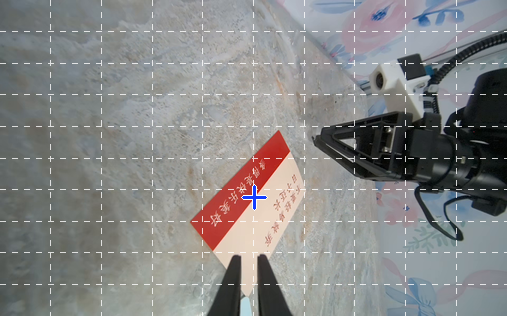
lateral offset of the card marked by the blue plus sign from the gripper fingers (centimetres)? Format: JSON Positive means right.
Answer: {"right_cm": 0.5}
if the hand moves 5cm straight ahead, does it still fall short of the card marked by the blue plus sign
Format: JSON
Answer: {"estimate": true}
